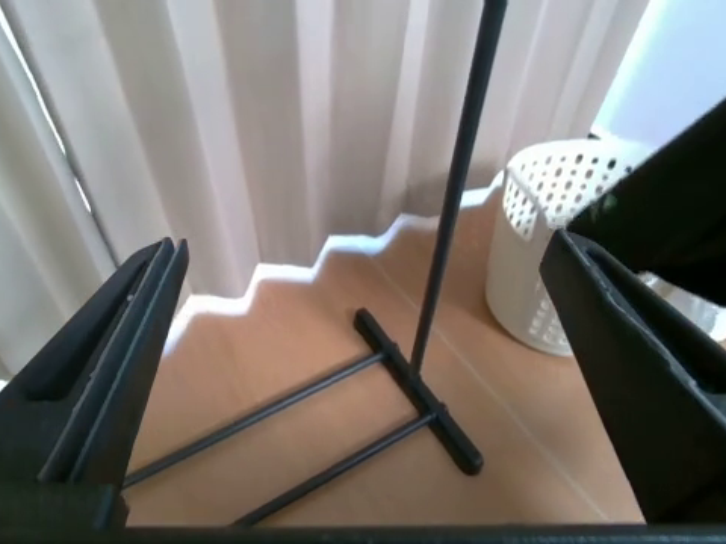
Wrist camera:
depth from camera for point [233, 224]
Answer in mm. Close to 961 mm.
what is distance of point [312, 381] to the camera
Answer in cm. Its depth is about 99.6 cm.
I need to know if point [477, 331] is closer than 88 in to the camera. yes
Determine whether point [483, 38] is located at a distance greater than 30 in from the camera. no
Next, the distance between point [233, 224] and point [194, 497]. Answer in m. Roughly 0.504 m in a straight line.
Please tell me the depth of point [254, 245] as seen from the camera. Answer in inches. Its depth is about 42.6 in.
